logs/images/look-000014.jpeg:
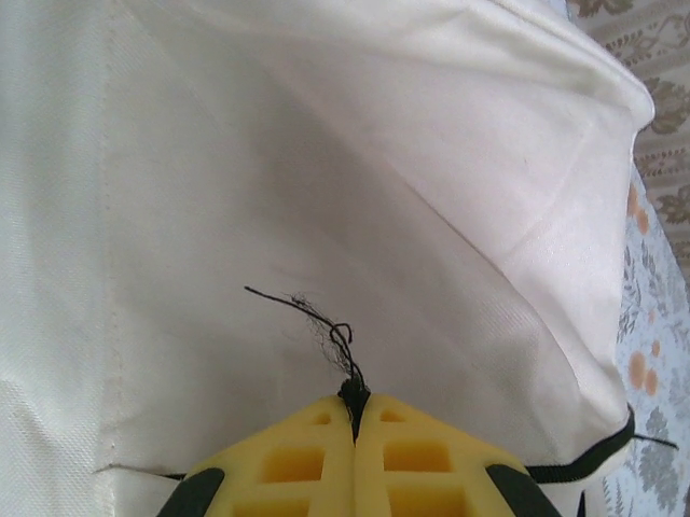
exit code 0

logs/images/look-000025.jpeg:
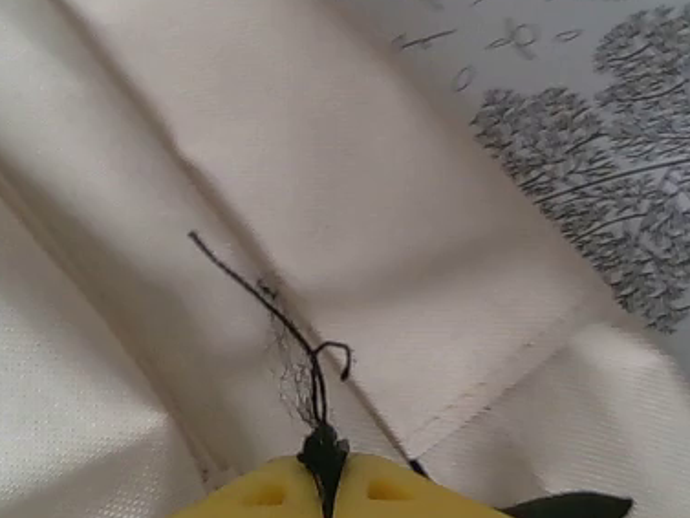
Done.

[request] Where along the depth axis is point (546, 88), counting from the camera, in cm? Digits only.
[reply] 19.2
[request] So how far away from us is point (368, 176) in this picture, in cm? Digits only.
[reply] 14.5
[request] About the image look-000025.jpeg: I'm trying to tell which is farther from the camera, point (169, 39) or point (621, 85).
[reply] point (621, 85)
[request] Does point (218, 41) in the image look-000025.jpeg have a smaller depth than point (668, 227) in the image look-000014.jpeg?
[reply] yes
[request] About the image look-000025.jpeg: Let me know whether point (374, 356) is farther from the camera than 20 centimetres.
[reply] no
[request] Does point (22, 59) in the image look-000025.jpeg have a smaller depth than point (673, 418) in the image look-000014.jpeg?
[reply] yes
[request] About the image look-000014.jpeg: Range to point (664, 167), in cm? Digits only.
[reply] 47.0
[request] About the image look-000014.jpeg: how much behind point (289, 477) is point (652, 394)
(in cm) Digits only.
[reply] 38.5
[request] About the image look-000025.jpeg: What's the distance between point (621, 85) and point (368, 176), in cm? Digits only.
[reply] 8.5
